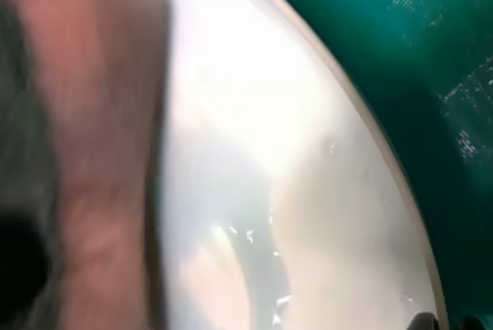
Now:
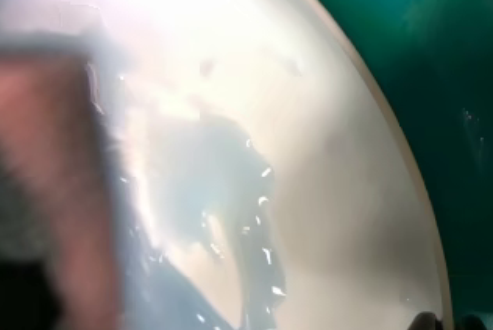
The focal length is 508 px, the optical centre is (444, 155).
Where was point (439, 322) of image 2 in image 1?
on the gripper
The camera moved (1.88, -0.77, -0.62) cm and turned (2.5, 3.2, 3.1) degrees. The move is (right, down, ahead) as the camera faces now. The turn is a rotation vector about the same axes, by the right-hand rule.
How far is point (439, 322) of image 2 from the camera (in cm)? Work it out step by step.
Match in image 1: it moves with the camera, so can't triangulate
Depth by eye ≈ 8.9 cm
